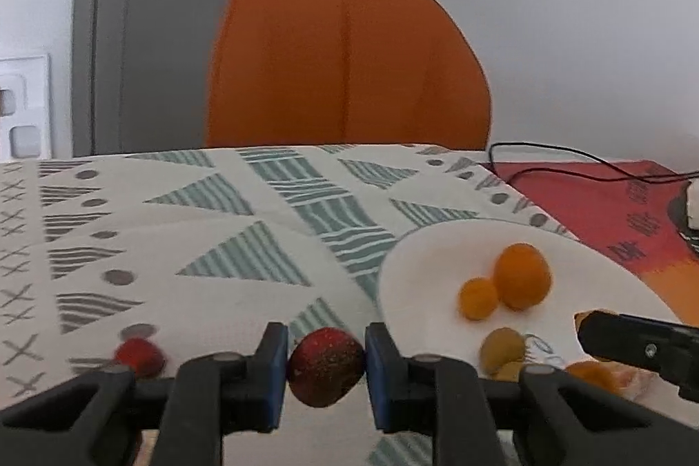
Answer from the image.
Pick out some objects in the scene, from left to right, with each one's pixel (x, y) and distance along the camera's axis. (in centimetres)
white plate: [421, 277]; 29.1 cm
orange fruit: [478, 299]; 28.7 cm
brown round fruit: [503, 346]; 24.9 cm
brown round fruit: [510, 371]; 23.3 cm
orange fruit: [522, 279]; 29.7 cm

